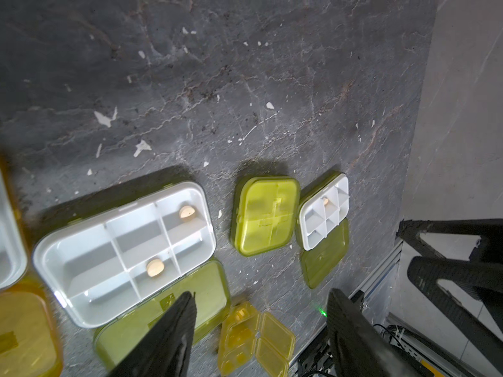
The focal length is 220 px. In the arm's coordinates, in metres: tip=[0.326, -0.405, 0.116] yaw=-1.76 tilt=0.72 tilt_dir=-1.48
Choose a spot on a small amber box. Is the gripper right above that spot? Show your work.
Small amber box: pixel (256, 339)
Where the gripper would land: (190, 233)
Offset right in the image ≈ 0.059 m
Offset up in the image ≈ -0.140 m
Image right, in the arm's axes = (cos(yaw), sin(yaw)) = (cos(-1.76), sin(-1.76)) = (-0.188, -0.982)
Image up, in the arm's axes = (-sin(yaw), cos(yaw)) = (0.982, -0.188)
Move = offset right * image right + offset up * image up = 0.059 * (-0.188, -0.982) + (-0.140) * (0.982, -0.188) = (-0.149, -0.032) m
New position = tip + move = (0.326, -0.405) + (-0.149, -0.032) = (0.177, -0.437) m
Distance to move = sqrt((-0.149)^2 + (-0.032)^2) = 0.152 m
Lined up (within 0.02 m)? 0.152 >= 0.02, so no
